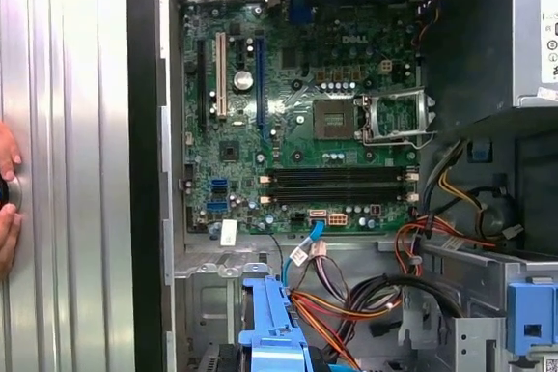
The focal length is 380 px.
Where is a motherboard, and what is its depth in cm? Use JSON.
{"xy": [294, 107], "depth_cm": 40.1}
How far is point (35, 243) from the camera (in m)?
0.435
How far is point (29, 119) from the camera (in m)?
0.430
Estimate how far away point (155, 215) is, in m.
0.252
